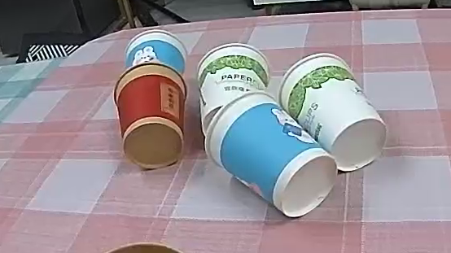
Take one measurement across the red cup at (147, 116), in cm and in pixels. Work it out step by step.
Real size ≈ 6.1 cm
Endpoints: (119, 116), (183, 116)
Apparent size = 183 - 119 = 64 px
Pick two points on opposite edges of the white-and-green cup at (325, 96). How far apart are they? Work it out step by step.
Real size ≈ 10.7 cm
Endpoints: (295, 64), (379, 155)
Apparent size = sqrt((379 - 295)^2 + (155 - 64)^2) = 124 px
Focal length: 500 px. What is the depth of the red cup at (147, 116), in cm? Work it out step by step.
Distance from the camera = focal length * real size / apparent size = 500 * 6.1 / 64 = 47.7 cm
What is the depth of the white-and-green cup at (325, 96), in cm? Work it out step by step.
Distance from the camera = focal length * real size / apparent size = 500 * 10.7 / 124 = 43.1 cm
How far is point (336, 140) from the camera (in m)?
0.38
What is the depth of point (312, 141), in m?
0.36
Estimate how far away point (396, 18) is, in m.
0.65
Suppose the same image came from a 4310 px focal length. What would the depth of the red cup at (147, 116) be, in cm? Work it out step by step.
Distance from the camera = focal length * real size / apparent size = 4310 * 6.1 / 64 = 410.8 cm
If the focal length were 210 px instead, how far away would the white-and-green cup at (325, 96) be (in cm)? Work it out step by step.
Distance from the camera = focal length * real size / apparent size = 210 * 10.7 / 124 = 18.1 cm
